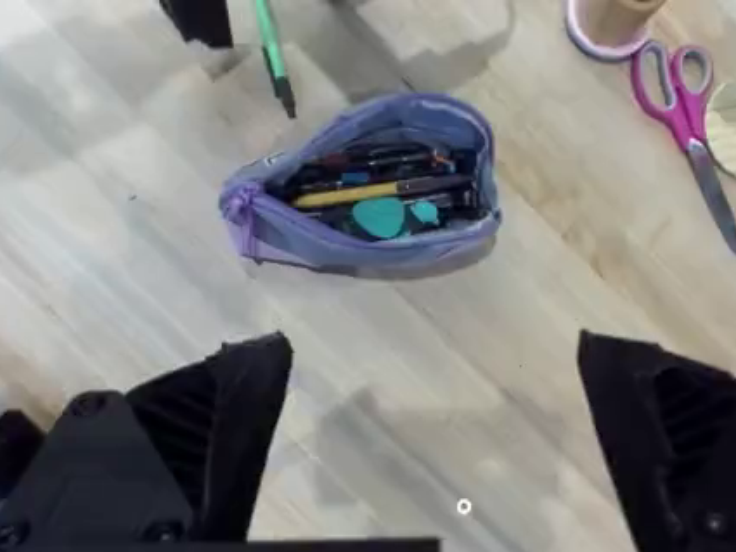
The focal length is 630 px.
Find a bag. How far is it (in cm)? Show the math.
Location: (277, 234)
Endpoints: (229, 180), (492, 180)
Size in the image = 492 - 229 = 263 px
True size ≈ 19.9 cm
Distance from the camera = focal length * true size / size in the image = 630 * 19.9 / 263 = 47.7 cm
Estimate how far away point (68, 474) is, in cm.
12.5
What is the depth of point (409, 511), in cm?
52.0
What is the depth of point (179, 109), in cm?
52.5
